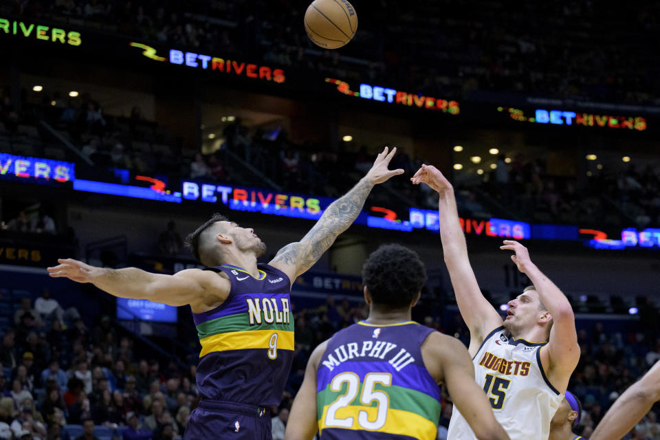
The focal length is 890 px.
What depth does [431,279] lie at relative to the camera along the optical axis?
27.2 meters

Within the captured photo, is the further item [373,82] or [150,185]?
[373,82]

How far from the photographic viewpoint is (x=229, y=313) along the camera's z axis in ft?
17.2

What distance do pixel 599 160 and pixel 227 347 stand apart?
3051 cm

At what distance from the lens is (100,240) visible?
23.0 metres

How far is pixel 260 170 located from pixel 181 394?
413 inches

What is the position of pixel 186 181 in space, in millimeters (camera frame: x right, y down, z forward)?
(-3494, -947, 21641)

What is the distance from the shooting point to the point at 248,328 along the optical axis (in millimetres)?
5258

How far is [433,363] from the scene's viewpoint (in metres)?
3.79

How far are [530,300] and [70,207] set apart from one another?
61.6 feet

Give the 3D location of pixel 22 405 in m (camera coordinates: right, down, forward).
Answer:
(-4.32, 2.60, 12.46)

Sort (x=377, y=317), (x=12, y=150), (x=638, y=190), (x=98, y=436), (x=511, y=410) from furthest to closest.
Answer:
(x=638, y=190), (x=12, y=150), (x=98, y=436), (x=511, y=410), (x=377, y=317)

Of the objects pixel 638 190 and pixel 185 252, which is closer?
pixel 185 252

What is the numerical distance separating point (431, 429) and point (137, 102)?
77.3 ft

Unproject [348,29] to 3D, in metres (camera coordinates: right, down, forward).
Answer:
(0.21, -2.19, 10.23)

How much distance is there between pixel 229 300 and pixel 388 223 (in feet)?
65.2

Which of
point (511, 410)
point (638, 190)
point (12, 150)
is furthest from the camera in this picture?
point (638, 190)

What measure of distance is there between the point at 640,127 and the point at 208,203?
56.6 feet

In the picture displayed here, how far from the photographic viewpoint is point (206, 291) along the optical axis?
204 inches

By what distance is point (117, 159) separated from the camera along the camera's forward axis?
20.8 metres

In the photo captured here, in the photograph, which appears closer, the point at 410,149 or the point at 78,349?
the point at 78,349

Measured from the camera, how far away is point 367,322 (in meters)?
4.02

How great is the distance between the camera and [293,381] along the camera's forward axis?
1780cm
